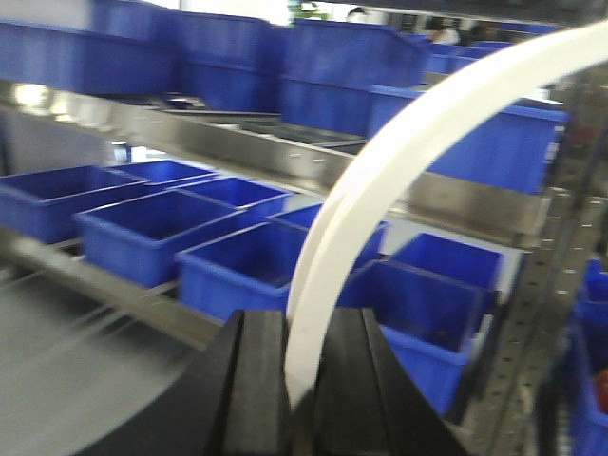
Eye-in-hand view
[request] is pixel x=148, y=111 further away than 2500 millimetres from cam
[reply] No
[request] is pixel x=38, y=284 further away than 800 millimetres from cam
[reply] Yes
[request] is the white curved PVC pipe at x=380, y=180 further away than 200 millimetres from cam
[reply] No
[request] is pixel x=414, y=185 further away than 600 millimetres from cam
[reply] Yes
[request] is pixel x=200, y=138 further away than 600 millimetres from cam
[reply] Yes
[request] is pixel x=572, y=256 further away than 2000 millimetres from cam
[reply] No
